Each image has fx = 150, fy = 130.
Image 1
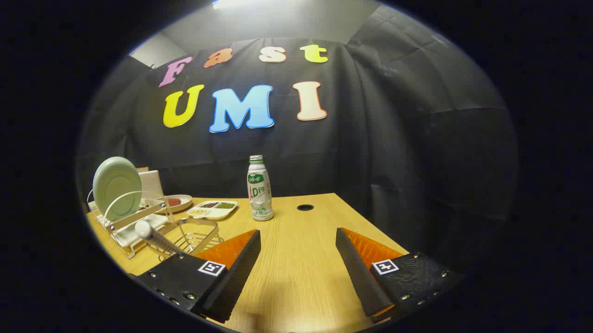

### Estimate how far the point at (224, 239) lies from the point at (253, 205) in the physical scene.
Somewhere around 0.130 m.

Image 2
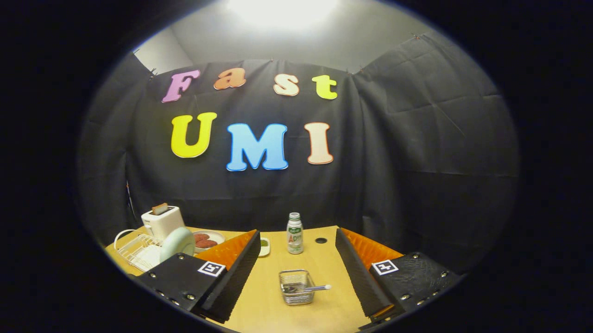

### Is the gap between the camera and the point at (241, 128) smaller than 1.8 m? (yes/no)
Yes.

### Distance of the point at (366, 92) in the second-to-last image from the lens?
The point at (366, 92) in the second-to-last image sits about 0.696 m away.

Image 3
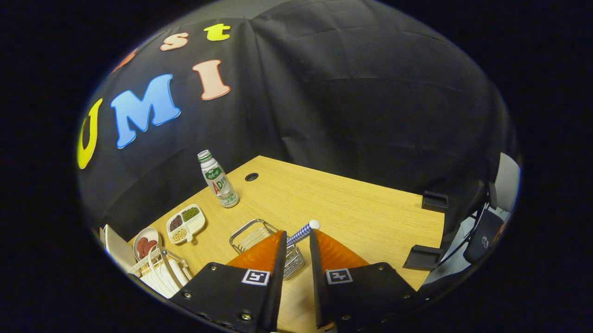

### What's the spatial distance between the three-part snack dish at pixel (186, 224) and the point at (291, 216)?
They're about 0.327 m apart.

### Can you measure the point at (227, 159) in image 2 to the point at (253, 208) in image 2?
Somewhere around 0.345 m.

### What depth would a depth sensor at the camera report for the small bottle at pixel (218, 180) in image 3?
That's 0.366 m.

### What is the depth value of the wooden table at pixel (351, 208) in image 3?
0.350 m, roughly.

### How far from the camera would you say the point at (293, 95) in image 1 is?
It's about 0.743 m away.

